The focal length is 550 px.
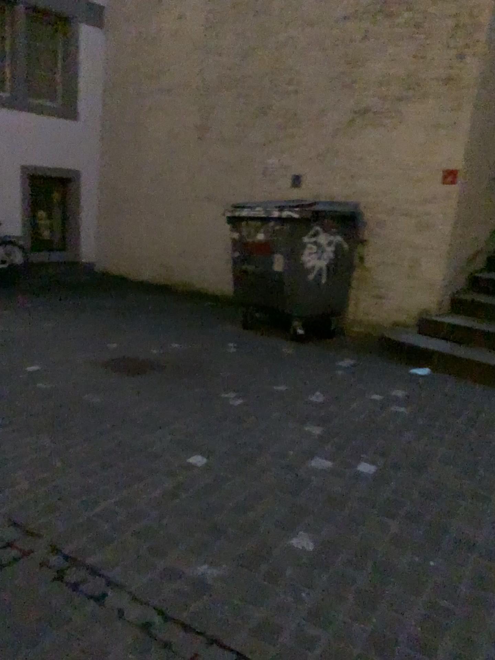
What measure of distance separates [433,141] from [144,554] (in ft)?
13.5

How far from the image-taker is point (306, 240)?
16.1 ft

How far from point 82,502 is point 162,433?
2.57 ft

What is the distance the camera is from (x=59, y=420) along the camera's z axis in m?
3.37

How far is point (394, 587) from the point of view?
200 cm

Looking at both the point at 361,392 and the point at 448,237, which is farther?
the point at 448,237

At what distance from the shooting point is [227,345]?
4.98m

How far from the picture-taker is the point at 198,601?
1.95 meters

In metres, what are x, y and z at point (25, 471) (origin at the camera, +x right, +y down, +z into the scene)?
(-1.11, 0.75, 2.77)

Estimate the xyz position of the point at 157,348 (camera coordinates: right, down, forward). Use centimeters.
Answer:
(-79, 22, 488)

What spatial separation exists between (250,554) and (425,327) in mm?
3092

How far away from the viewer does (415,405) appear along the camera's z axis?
12.0ft

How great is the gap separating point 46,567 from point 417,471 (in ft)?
5.88

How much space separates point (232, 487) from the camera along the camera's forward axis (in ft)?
8.75

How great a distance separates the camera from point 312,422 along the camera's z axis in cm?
340

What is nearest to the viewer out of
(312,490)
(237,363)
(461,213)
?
(312,490)

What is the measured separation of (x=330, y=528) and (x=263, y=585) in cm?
45

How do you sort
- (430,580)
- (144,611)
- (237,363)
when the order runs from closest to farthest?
1. (144,611)
2. (430,580)
3. (237,363)

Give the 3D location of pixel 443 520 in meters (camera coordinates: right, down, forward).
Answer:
(0.86, 0.87, 2.41)

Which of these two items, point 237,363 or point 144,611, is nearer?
point 144,611

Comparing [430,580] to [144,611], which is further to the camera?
[430,580]

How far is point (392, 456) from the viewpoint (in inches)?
117

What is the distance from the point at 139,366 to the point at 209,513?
2089 mm
